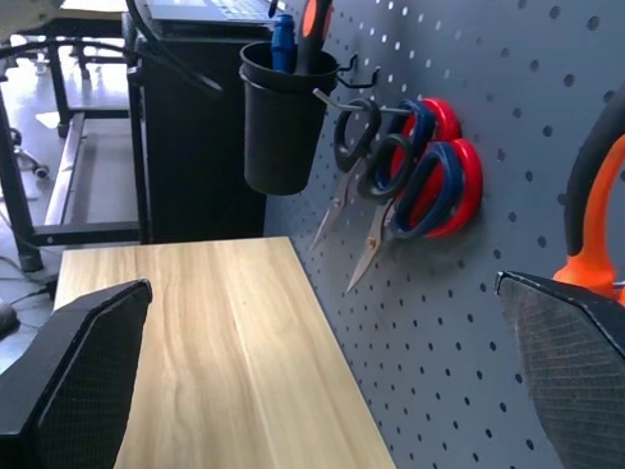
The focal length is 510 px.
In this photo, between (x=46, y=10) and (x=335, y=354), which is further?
(x=335, y=354)

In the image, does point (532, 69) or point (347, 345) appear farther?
point (347, 345)

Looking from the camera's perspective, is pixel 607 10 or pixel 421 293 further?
pixel 421 293

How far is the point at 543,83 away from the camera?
0.25 meters

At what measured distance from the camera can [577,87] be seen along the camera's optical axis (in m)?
0.23

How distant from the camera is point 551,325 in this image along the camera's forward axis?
0.293ft

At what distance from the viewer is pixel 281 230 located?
0.73m

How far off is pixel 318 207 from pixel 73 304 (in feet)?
1.63

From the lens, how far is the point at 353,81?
44.9cm

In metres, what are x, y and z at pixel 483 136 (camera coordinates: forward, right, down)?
(0.287, 0.094, -0.054)

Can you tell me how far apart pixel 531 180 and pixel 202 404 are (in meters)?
0.34

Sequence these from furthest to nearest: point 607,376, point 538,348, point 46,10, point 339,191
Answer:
1. point 339,191
2. point 46,10
3. point 538,348
4. point 607,376

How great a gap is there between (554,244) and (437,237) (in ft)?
0.31

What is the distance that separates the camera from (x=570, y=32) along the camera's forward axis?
235mm

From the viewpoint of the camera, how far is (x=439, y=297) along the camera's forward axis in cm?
33.8

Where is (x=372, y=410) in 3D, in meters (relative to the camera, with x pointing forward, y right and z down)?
(0.456, 0.054, 0.160)

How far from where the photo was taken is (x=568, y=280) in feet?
0.61

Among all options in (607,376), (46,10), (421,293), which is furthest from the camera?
(421,293)

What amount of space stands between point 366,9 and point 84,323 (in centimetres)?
40.9

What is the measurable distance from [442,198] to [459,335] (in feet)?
0.29

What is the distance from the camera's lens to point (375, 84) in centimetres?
41.4

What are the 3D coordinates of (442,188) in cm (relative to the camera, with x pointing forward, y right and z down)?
(29.9, 7.5, -2.6)

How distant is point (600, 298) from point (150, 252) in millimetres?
615
